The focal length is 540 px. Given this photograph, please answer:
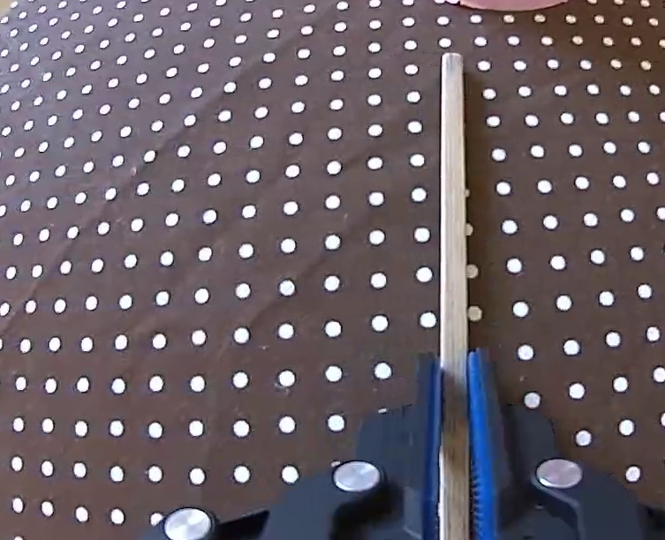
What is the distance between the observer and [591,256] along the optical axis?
0.139m

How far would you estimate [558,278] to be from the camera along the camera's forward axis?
0.447 feet

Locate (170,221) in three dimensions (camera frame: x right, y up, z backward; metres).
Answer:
(-0.049, 0.014, -0.159)

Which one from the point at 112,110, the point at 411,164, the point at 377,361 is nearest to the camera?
the point at 377,361

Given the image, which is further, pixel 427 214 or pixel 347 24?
pixel 347 24

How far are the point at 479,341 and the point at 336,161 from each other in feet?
0.219

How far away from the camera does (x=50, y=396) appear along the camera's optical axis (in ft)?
0.466

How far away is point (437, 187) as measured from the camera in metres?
0.151

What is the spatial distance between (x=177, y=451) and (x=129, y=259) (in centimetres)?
5.8

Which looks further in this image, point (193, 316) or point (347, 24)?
point (347, 24)

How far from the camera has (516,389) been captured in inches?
5.02

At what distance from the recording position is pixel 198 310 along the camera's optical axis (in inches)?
5.76

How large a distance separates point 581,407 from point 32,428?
15.3 centimetres

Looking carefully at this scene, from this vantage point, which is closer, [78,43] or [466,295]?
[466,295]

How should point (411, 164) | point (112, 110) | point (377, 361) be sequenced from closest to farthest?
point (377, 361)
point (411, 164)
point (112, 110)

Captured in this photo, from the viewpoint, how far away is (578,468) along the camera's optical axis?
7.5cm

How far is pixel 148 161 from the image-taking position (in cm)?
16.7

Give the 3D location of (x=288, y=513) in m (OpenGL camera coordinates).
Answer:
(-0.008, -0.036, -0.076)

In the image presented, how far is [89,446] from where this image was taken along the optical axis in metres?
0.136

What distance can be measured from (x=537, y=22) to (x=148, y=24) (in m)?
0.151

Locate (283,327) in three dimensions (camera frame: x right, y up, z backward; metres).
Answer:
(-0.013, -0.015, -0.142)

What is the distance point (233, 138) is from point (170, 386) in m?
0.077
